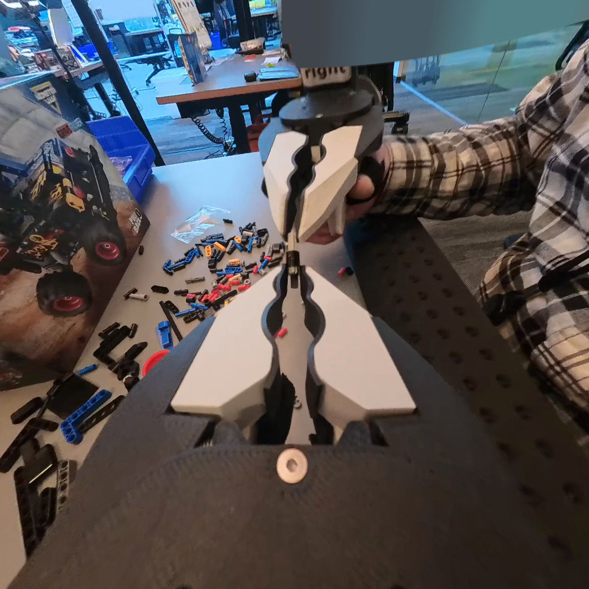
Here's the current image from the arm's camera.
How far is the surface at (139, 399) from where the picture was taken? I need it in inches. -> 2.6 in
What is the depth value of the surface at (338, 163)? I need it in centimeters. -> 14.9 cm
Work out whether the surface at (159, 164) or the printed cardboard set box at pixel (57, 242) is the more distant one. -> the surface at (159, 164)
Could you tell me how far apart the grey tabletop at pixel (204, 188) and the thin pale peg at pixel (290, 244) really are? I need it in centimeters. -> 41.5 cm
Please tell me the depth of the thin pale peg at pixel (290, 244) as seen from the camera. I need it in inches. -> 5.4 in
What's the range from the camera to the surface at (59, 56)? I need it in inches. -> 80.9 in
